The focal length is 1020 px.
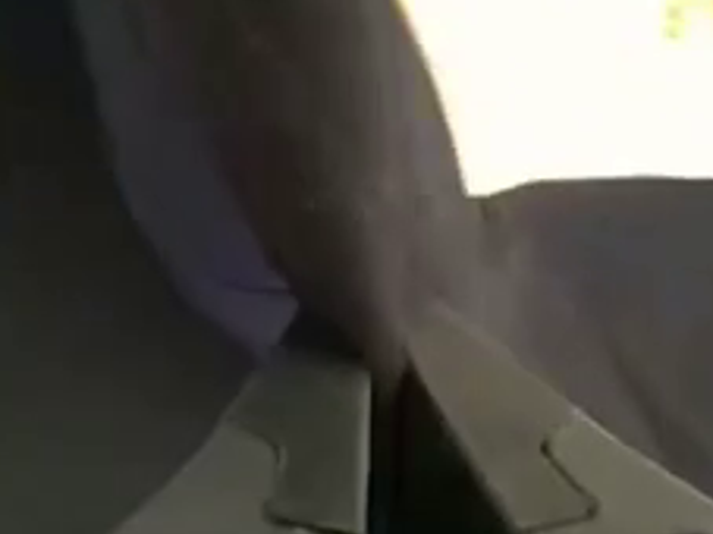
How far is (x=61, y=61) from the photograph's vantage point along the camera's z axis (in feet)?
1.034

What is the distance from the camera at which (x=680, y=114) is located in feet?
1.805

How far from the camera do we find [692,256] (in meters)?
0.483

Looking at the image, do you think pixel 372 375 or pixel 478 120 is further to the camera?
pixel 478 120

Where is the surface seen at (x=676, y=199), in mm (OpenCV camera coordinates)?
(149, -33, 491)

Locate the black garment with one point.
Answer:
(312,259)

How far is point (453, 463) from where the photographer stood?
0.075 m

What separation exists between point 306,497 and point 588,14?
49.6cm

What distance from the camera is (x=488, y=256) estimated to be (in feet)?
1.369

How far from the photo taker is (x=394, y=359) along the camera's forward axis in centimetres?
9.0

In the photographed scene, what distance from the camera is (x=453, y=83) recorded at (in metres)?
0.444

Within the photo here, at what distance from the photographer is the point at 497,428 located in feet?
0.247

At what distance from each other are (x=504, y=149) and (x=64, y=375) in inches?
9.31

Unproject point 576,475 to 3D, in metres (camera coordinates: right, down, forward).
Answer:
(0.014, 0.013, 0.069)

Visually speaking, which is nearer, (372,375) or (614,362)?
(372,375)

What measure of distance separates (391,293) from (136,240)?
227 mm
